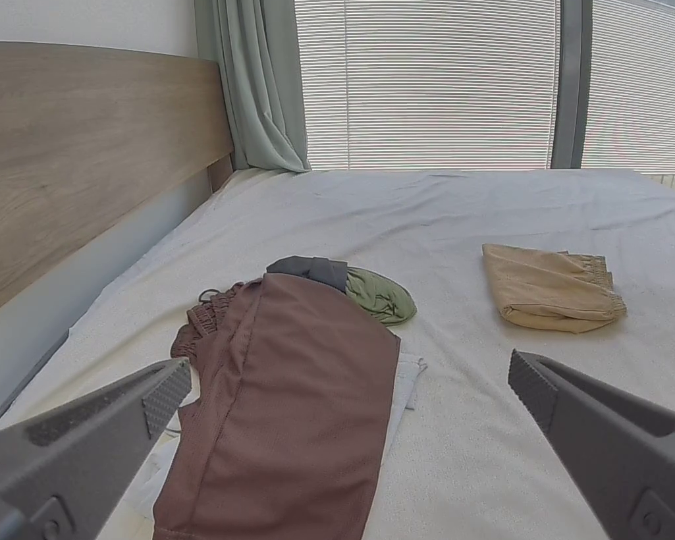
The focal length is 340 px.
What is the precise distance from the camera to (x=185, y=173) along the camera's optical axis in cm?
98.5

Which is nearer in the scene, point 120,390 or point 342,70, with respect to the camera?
point 120,390

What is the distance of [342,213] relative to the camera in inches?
37.89

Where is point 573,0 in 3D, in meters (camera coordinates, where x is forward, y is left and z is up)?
(1.038, -1.112, 1.170)

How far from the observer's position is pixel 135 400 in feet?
0.242

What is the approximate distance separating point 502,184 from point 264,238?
91.8cm

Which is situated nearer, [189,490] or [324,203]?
[189,490]

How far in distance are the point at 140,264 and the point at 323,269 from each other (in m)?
0.410

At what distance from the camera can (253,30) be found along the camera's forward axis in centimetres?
105.8

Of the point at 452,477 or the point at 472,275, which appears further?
the point at 472,275

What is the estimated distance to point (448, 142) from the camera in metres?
1.462

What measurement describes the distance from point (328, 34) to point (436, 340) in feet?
4.323

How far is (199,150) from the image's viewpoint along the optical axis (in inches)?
42.18

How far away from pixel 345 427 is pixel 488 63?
158.1 cm

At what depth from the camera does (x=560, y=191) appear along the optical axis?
109.5 cm

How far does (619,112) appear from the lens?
4.219 feet

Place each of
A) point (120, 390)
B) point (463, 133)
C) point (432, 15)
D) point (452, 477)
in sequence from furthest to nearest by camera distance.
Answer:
point (463, 133)
point (432, 15)
point (452, 477)
point (120, 390)

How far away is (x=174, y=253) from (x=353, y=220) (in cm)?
45.9

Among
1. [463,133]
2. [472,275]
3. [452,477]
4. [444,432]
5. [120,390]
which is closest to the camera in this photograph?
[120,390]

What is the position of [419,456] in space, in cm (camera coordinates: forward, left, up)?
(36.5, -8.9, -21.2)

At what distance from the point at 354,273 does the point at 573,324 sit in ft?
1.266

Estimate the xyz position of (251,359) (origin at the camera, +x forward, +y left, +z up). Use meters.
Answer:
(0.418, 0.105, -0.112)

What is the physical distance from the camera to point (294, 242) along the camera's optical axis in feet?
2.643
